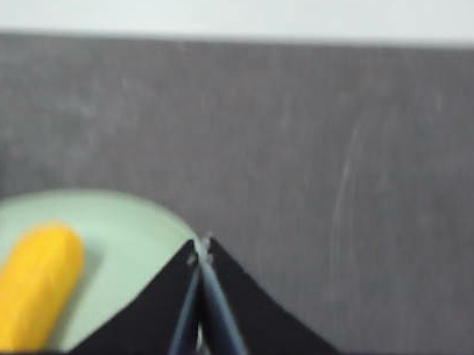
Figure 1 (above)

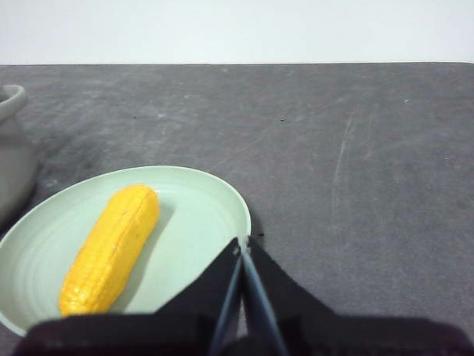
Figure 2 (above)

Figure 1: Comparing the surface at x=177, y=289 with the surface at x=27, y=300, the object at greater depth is the surface at x=27, y=300.
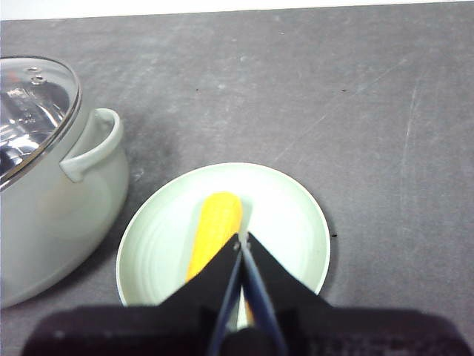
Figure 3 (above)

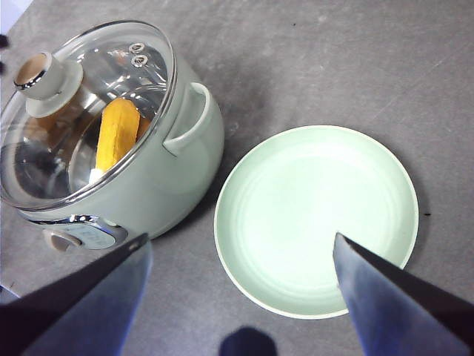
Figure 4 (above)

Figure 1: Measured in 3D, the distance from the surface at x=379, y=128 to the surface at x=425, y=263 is 197 millimetres.
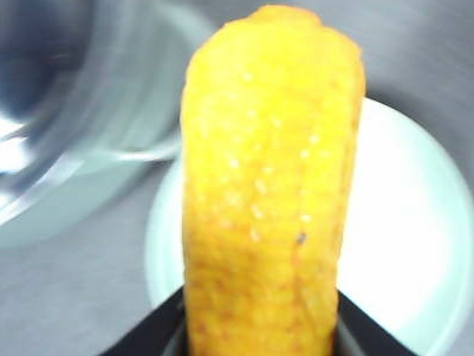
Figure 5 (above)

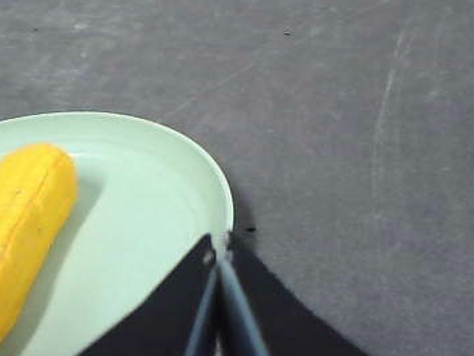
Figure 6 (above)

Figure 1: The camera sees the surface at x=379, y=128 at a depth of 533 millimetres.
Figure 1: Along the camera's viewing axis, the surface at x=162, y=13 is 782 millimetres out.
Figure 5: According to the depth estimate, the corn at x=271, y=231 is 92 millimetres from the camera.
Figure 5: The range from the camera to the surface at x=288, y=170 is 93 millimetres.
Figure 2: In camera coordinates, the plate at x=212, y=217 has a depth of 328 millimetres.
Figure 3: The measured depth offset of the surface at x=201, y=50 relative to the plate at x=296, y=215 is 285 millimetres.
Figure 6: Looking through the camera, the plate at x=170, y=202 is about 327 millimetres away.
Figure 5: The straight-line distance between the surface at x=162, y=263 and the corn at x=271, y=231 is 254 millimetres.
